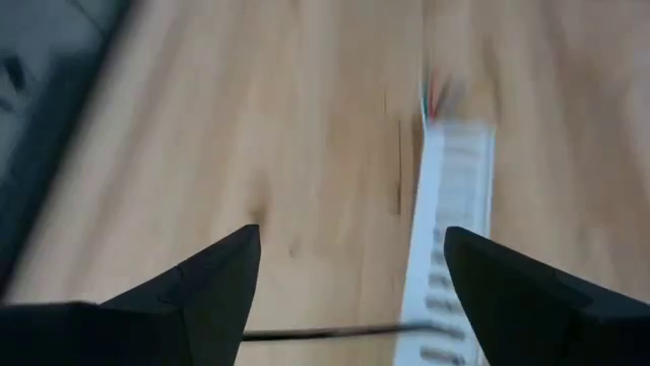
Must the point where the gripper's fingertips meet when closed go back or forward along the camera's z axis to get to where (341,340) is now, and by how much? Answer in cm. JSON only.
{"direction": "forward", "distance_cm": 12.8}

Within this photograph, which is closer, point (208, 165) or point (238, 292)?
point (238, 292)

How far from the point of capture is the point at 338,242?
26.4 centimetres

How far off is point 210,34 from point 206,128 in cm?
12.4

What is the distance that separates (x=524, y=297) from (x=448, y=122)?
23.8cm

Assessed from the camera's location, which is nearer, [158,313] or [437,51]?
[158,313]

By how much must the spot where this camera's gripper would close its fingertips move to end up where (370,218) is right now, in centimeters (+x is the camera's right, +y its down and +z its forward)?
(2.4, 0.7, 15.8)

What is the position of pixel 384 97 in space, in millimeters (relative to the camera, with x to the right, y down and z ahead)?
(53, -83, 305)

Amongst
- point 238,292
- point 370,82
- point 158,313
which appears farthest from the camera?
point 370,82

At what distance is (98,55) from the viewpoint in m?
0.37

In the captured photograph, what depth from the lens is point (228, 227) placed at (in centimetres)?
28.2

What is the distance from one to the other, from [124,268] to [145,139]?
0.13 m

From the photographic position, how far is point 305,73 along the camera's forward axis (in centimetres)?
32.8

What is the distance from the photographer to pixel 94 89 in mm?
365

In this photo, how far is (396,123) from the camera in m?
0.29

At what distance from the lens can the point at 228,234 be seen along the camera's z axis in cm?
28.0

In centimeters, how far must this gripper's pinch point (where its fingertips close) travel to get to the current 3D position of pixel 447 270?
16.2

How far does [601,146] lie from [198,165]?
344 millimetres

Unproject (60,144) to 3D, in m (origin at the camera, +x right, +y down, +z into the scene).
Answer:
(-0.275, -0.042, 0.335)

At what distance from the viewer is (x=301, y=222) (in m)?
0.27

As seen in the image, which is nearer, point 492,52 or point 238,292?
point 238,292

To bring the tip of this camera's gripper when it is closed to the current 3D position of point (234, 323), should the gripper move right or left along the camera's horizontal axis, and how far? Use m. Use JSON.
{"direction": "left", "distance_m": 0.034}

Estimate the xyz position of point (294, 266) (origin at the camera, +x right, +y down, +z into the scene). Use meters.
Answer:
(-0.027, 0.064, 0.262)

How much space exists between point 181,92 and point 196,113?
36mm

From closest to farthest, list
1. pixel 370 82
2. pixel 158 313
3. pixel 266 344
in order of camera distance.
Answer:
pixel 158 313 < pixel 266 344 < pixel 370 82

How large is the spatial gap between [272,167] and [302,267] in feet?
0.31

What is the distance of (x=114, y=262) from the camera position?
286 mm
